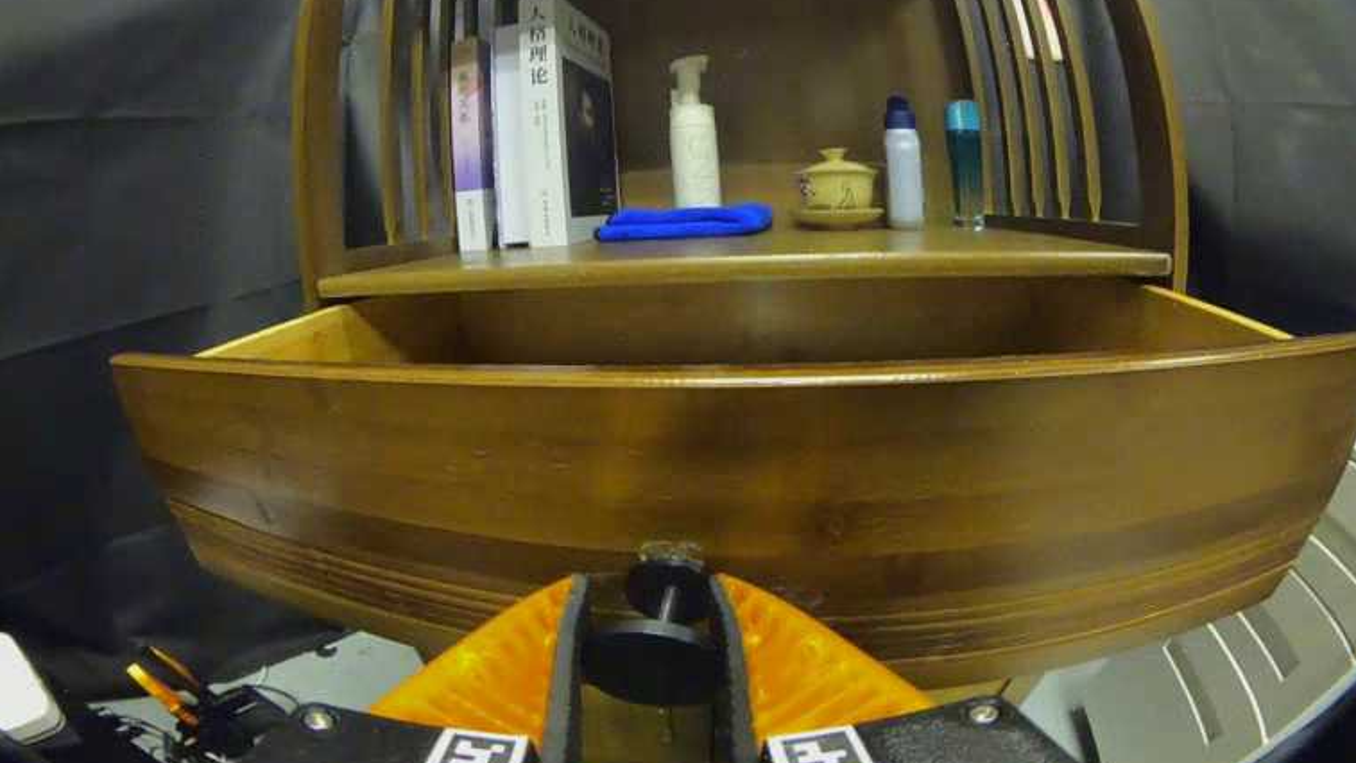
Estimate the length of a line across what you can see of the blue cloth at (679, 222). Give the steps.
Real size: about 15.1 cm
Opposite edges: (600, 226), (770, 218)
Size in pixels = sqrt((770 - 600)^2 + (226 - 218)^2) = 170 px
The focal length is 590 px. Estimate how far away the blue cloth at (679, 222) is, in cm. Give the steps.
Depth = focal length * real size / size in pixels = 590 * 15.1 / 170 = 52.4 cm
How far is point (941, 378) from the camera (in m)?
0.12
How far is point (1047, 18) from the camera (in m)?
0.32
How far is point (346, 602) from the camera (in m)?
0.19
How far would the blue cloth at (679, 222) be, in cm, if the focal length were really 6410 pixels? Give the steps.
Depth = focal length * real size / size in pixels = 6410 * 15.1 / 170 = 569.4 cm
